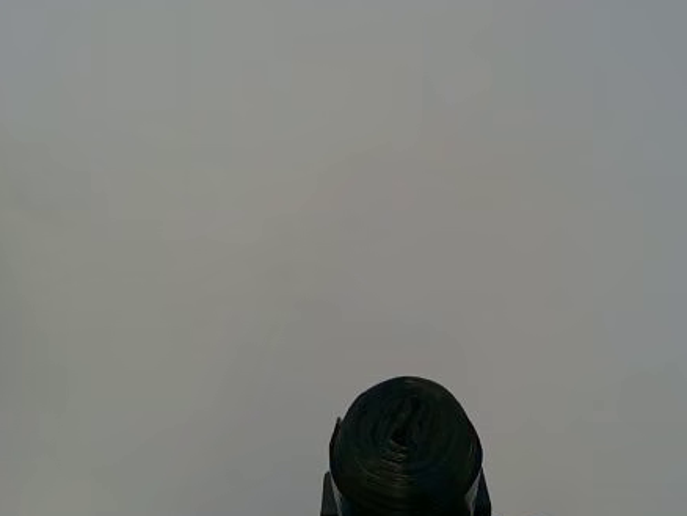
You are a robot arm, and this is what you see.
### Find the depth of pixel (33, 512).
approximately 28.3 inches

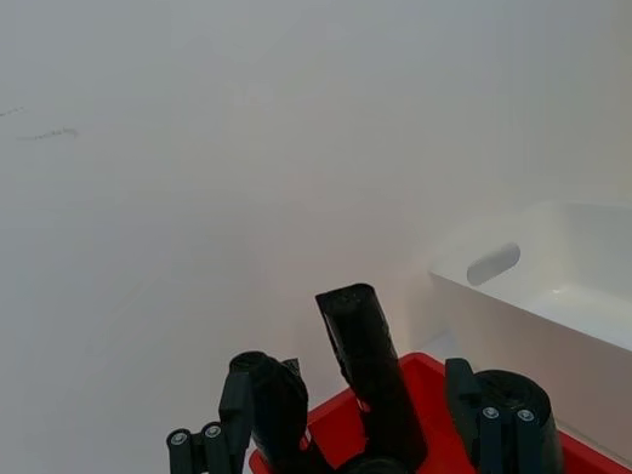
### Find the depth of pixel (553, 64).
approximately 22.9 inches

